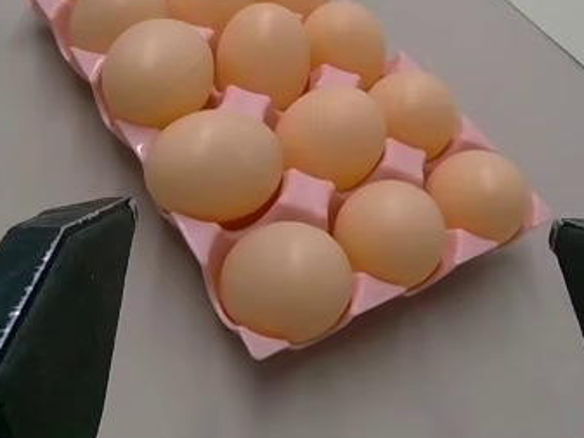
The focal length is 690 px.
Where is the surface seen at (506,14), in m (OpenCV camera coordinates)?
(0.136, -0.130, 0.424)

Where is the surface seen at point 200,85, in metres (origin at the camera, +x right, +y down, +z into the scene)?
(-0.034, -0.050, 0.255)

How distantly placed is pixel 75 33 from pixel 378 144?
0.429ft

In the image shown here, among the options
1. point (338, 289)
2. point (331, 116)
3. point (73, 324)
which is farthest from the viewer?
point (331, 116)

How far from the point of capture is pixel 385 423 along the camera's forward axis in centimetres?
22.9

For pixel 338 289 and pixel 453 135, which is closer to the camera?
pixel 338 289

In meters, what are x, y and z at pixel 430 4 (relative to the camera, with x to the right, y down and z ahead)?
(0.085, -0.133, 0.414)

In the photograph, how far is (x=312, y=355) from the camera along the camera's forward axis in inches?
9.51

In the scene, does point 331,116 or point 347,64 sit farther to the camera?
point 347,64

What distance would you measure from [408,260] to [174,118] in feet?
0.323

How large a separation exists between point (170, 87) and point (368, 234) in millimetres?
89

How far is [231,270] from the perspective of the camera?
0.221 m

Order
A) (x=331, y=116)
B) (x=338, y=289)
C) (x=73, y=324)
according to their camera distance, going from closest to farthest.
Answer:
(x=73, y=324)
(x=338, y=289)
(x=331, y=116)

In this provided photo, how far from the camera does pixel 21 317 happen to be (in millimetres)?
64

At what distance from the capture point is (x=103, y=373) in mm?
88

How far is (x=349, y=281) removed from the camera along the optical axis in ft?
0.722

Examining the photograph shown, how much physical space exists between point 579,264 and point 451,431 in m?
0.148

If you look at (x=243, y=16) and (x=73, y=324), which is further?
(x=243, y=16)

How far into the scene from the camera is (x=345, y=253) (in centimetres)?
23.6

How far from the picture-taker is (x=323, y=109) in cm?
25.4

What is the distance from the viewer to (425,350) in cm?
25.1

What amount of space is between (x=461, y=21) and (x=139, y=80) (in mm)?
236
